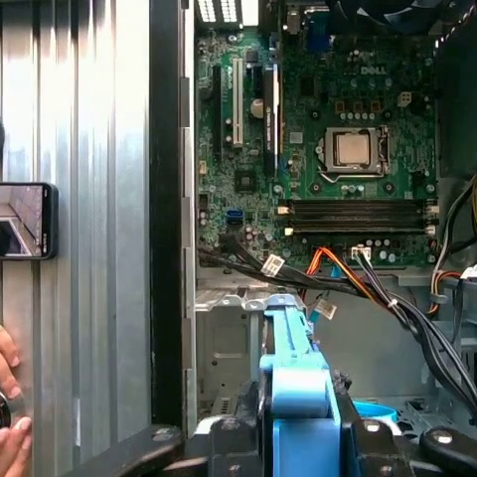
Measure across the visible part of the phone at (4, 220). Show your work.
Actual span ≈ 7.9 cm
Opposite edges: (4, 182), (4, 259)
Span in pixels = 259 - 182 = 77 px
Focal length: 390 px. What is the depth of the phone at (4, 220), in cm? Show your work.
Depth = focal length · actual span / span in pixels = 390 · 7.9 / 77 = 40.0 cm
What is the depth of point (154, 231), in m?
0.240
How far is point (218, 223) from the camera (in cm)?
39.6
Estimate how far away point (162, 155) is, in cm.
24.1
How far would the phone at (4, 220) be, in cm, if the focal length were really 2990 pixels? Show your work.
Depth = focal length · actual span / span in pixels = 2990 · 7.9 / 77 = 306.8 cm
